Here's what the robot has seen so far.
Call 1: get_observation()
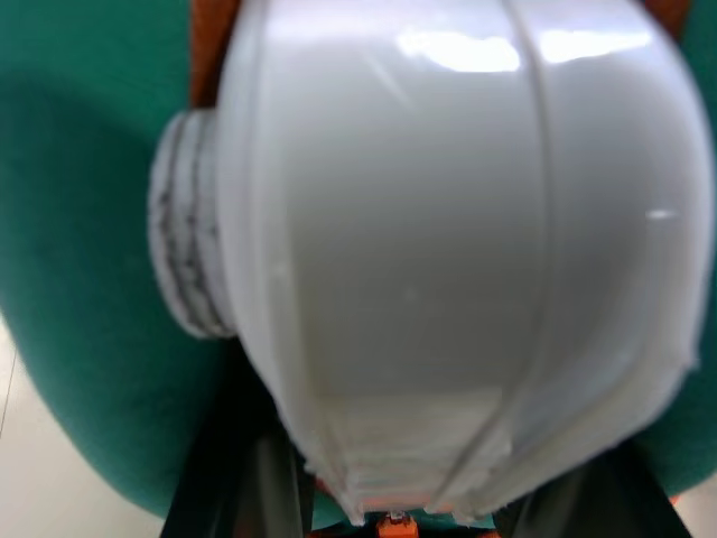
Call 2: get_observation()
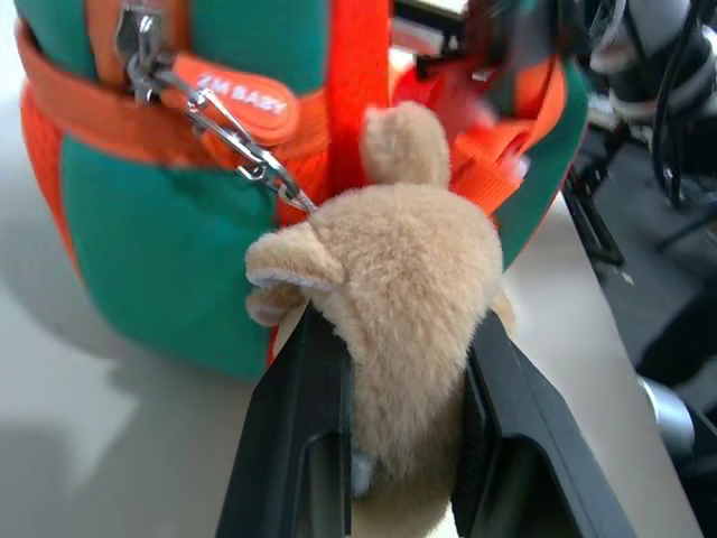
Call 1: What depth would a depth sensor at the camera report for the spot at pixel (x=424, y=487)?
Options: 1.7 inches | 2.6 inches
2.6 inches

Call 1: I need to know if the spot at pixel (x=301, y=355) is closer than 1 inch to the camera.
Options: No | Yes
No

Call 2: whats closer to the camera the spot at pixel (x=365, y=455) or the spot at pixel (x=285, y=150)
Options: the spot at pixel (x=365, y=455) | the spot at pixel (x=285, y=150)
the spot at pixel (x=365, y=455)

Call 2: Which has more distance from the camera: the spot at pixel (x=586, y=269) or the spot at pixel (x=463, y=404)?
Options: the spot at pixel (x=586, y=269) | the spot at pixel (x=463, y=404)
the spot at pixel (x=586, y=269)

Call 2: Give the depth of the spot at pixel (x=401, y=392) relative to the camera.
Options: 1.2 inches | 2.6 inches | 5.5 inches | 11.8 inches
2.6 inches

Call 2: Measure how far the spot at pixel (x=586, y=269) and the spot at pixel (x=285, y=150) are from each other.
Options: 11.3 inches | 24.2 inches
11.3 inches

